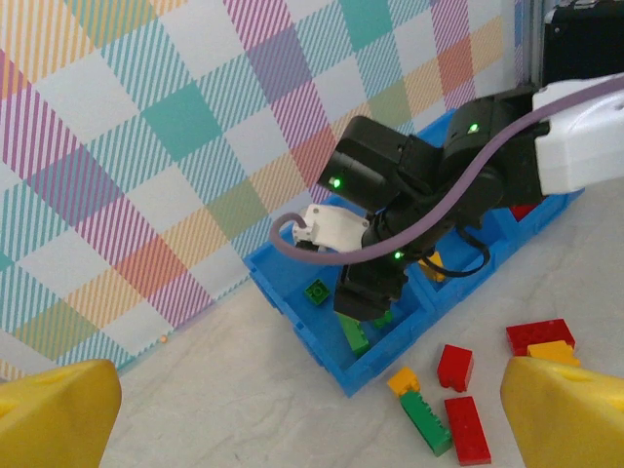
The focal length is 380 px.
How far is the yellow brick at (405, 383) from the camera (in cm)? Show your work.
Physical span ≈ 3.2 cm
Edges: (394, 392), (415, 376)
Span in the image = √((415 - 394)² + (392 - 376)²) = 26 px
Distance = focal length × physical span / span in the image = 380 × 3.2 / 26 = 46.8 cm
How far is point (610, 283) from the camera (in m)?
0.477
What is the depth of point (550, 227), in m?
0.566
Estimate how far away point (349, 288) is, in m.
0.383
